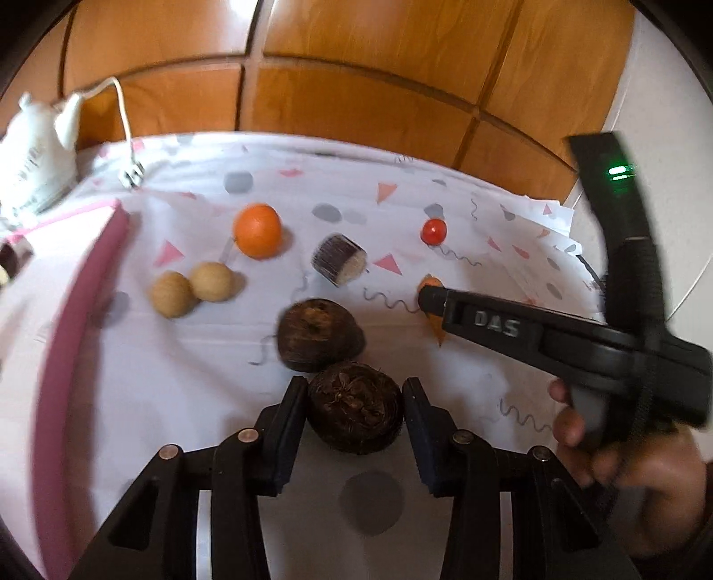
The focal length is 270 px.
(1) Any idea how wide the dark round fruit is?
A) 0.060 m
B) 0.037 m
Solution: B) 0.037 m
(2) If I'm looking through this camera, how far away is the dark round fruit?
A) 0.093 m
B) 0.139 m
Solution: A) 0.093 m
(3) I'd like to know which is nearer the camera: the small tomato or the patterned tablecloth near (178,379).
A) the patterned tablecloth
B) the small tomato
Solution: A) the patterned tablecloth
